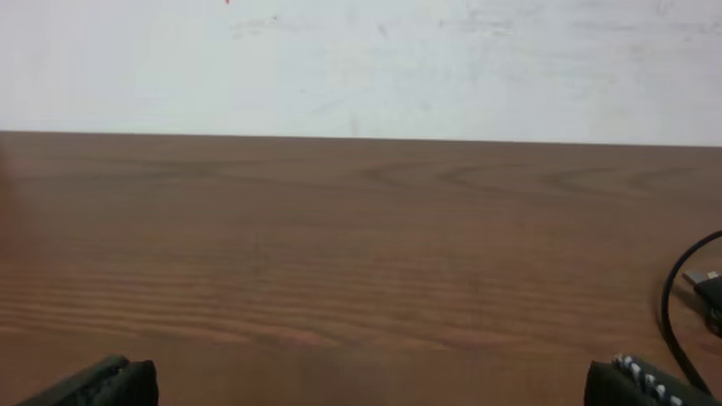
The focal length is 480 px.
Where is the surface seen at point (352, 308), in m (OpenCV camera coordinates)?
(-0.006, 0.077, 0.348)

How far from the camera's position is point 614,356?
0.305 metres

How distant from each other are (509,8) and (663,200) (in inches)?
10.35

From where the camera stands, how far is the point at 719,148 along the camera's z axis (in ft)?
1.920

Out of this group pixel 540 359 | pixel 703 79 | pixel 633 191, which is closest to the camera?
pixel 540 359

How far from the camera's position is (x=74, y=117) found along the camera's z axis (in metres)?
0.638

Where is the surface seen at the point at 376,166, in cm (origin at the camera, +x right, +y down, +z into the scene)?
(1.8, -4.1, 55.1)

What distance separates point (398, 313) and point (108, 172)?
388 millimetres

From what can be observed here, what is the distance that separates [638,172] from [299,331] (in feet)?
1.400

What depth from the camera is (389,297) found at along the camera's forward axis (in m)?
0.359

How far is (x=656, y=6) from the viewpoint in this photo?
0.520 m

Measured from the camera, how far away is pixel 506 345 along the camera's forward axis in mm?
316

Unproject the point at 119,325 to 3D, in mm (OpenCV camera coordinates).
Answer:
(-169, 85, 337)

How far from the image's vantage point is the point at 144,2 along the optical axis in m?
0.560

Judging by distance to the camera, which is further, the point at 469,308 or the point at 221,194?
the point at 221,194

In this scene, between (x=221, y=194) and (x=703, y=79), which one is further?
(x=703, y=79)

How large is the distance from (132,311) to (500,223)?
0.316 meters

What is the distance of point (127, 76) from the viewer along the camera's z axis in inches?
23.83

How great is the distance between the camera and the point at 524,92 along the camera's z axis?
1.895ft

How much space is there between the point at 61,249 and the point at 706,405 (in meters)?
0.467

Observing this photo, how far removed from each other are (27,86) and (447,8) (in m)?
0.532

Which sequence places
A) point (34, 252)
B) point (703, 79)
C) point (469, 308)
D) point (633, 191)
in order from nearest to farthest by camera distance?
point (469, 308) < point (34, 252) < point (633, 191) < point (703, 79)

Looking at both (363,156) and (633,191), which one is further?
(363,156)
